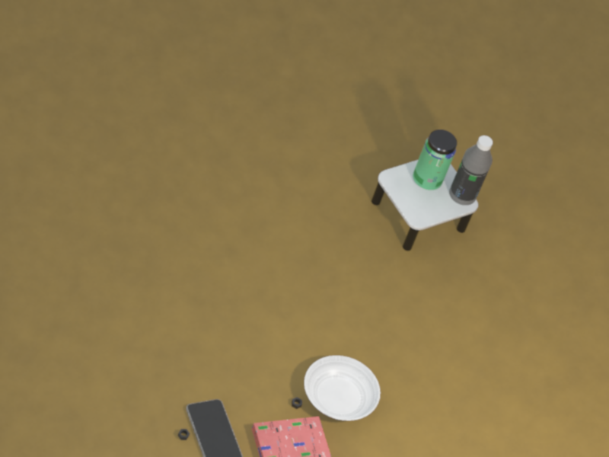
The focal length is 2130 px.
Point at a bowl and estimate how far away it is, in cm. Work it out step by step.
Position in the image: (342, 388)
Edges: (305, 388), (379, 388)
Apparent size = 379 - 305 = 74 px
Actual size ≈ 14.8 cm
Depth = focal length × actual size / apparent size = 2130 × 14.8 / 74 = 426.0 cm
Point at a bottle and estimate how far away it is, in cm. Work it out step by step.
Position in the image: (472, 172)
Edges: (459, 164), (485, 175)
Apparent size = √((485 - 459)² + (175 - 164)²) = 28 px
Actual size ≈ 5.8 cm
Depth = focal length × actual size / apparent size = 2130 × 5.8 / 28 = 441.2 cm
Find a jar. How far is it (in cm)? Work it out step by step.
Position in the image: (435, 159)
Edges: (423, 188), (447, 131)
Apparent size = √((447 - 423)² + (188 - 131)²) = 62 px
Actual size ≈ 13.7 cm
Depth = focal length × actual size / apparent size = 2130 × 13.7 / 62 = 470.7 cm
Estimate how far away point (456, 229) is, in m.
4.565
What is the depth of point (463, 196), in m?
4.478
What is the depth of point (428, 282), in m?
4.456
